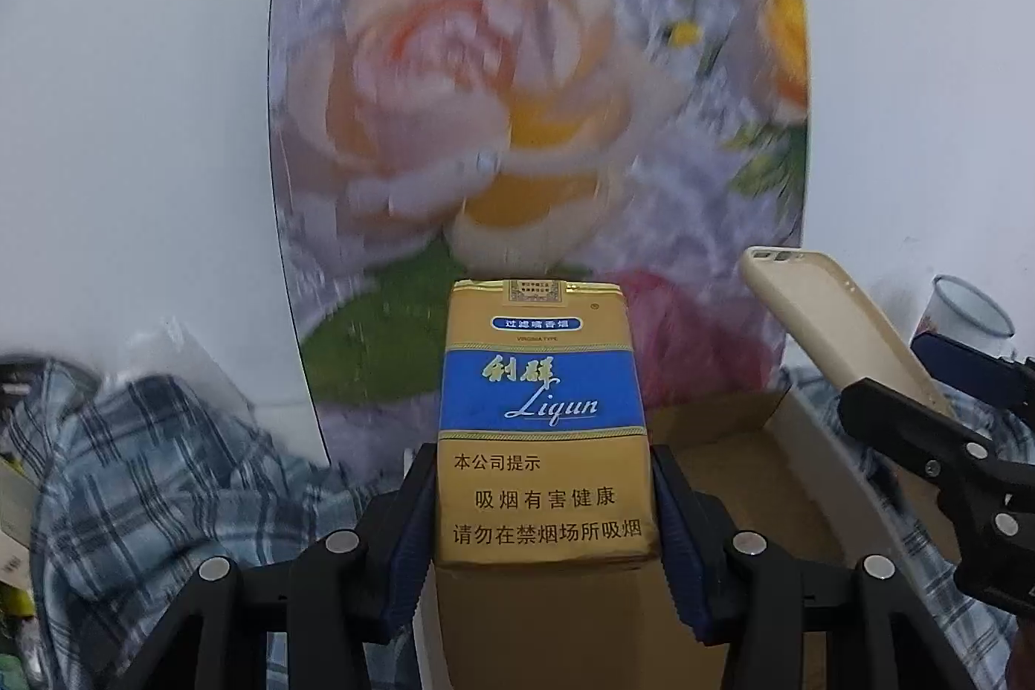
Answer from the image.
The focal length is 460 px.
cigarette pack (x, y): (543,414)
